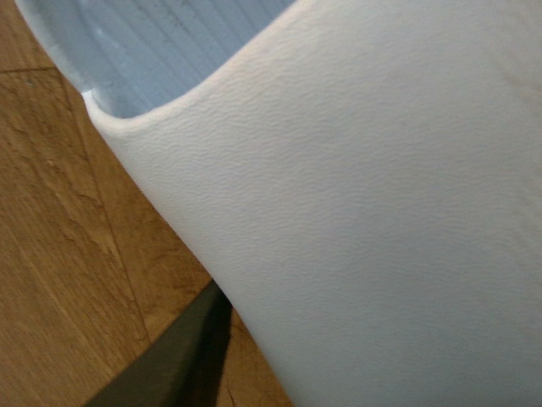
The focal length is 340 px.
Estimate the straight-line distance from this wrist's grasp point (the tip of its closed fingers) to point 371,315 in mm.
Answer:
38

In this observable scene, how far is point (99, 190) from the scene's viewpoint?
0.114m

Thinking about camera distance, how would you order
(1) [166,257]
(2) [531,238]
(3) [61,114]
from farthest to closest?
(1) [166,257] > (3) [61,114] > (2) [531,238]

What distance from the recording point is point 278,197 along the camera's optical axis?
62 millimetres

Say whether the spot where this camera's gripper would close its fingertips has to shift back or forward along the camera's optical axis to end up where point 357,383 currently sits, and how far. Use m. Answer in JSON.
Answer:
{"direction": "back", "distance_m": 0.031}

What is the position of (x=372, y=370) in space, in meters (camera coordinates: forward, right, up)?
(0.069, 0.021, -0.033)

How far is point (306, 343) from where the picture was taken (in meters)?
0.071

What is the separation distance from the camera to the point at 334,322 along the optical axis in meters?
0.067

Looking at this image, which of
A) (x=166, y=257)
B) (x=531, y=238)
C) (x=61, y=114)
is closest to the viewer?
(x=531, y=238)

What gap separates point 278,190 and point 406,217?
0.024 meters

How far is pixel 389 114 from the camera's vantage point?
5.5 cm

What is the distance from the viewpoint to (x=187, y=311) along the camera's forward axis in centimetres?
7.4

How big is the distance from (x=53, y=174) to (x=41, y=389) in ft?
0.452

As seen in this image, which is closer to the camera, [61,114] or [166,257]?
[61,114]

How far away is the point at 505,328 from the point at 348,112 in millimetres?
49

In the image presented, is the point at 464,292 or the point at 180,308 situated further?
the point at 180,308

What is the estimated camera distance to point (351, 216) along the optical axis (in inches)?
2.44

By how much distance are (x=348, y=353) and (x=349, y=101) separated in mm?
49

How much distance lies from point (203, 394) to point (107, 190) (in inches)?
2.99

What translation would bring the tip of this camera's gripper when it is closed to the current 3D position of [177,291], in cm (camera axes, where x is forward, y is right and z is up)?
(3.6, -4.7, -1.3)

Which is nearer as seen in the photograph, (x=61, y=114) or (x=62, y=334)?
(x=61, y=114)

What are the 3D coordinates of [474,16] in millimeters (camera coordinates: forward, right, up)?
(49, 30, 28)

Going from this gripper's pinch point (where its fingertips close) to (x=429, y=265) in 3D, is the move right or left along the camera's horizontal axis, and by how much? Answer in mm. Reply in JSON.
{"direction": "right", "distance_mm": 21}

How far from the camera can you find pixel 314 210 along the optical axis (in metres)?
0.062

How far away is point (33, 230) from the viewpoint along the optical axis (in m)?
0.124

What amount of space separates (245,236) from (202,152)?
0.71 inches

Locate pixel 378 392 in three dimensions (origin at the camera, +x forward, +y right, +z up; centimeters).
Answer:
(7.0, 2.3, -3.9)
